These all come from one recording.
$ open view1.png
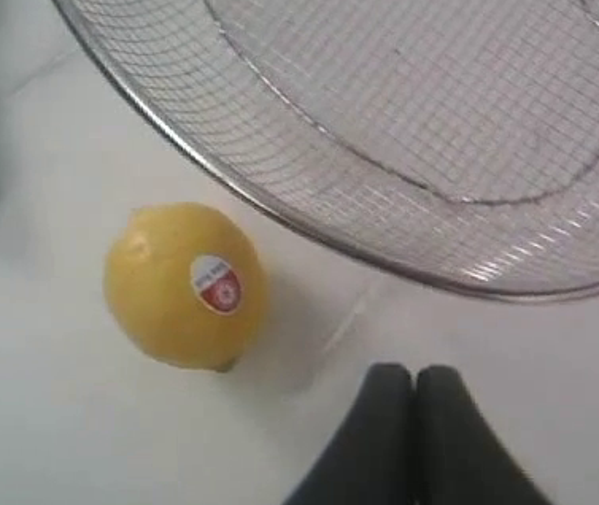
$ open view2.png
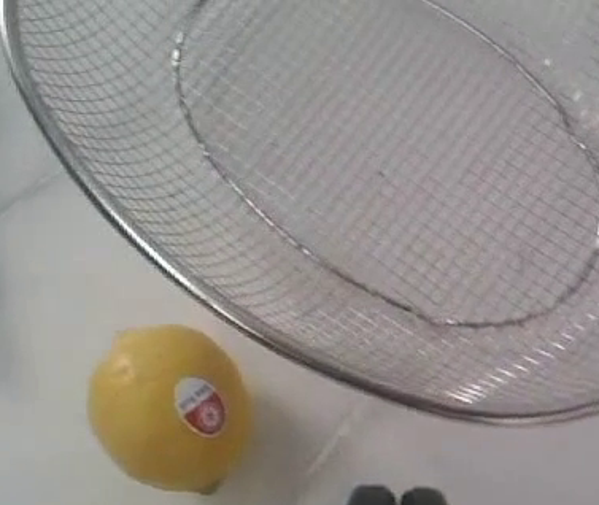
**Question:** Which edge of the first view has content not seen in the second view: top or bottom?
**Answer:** Bottom

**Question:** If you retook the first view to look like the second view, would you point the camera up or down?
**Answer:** Up

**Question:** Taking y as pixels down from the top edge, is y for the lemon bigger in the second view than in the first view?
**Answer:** Yes

